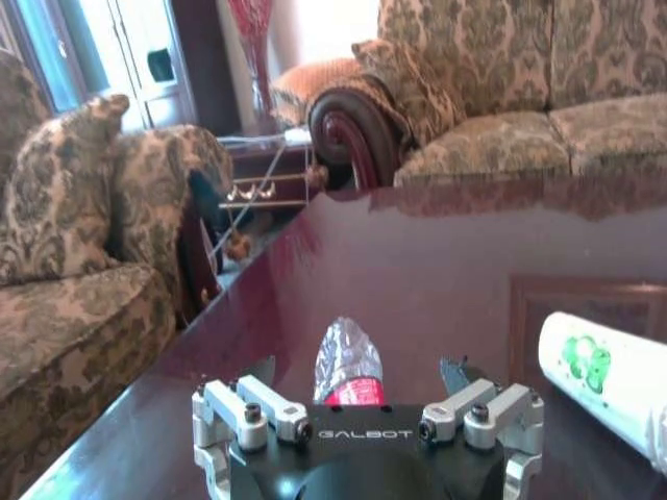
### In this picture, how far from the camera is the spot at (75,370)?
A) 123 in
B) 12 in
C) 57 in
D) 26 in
D

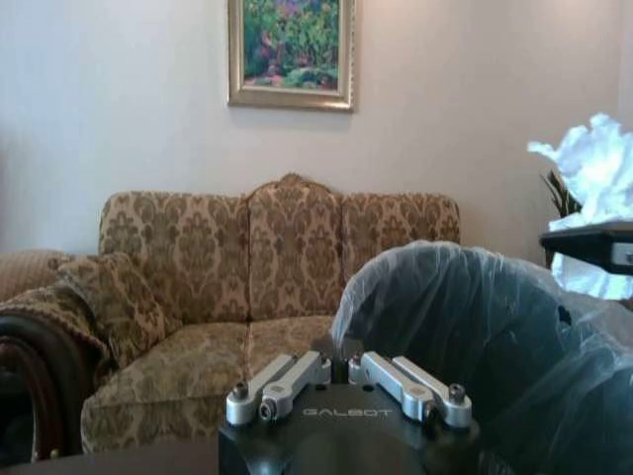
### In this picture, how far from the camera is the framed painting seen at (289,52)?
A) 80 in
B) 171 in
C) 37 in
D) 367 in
A

